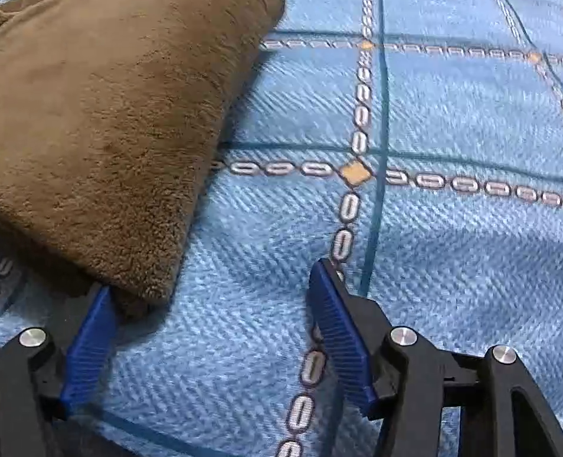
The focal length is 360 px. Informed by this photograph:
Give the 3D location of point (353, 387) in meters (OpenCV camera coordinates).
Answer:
(0.018, 0.038, 0.079)

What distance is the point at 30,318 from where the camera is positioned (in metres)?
0.107

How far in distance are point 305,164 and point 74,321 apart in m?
0.104

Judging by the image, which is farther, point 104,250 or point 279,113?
point 279,113

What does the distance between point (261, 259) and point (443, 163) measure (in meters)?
0.086

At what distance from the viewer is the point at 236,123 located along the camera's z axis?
162 millimetres

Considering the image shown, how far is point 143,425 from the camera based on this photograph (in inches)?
3.69

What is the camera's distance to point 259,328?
0.111 meters

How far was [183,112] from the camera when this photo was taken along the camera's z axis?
125mm

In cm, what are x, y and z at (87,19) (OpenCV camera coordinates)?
(-9.7, -10.6, 14.4)

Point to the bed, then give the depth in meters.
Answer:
(457, 143), 0.147 meters

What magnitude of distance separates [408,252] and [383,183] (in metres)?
0.030

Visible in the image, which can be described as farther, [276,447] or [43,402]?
[276,447]

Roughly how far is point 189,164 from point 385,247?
7.5cm

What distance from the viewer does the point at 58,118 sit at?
0.367 ft

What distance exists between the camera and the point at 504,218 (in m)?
0.125

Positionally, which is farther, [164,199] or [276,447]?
[164,199]

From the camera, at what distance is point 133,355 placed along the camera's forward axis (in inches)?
4.13
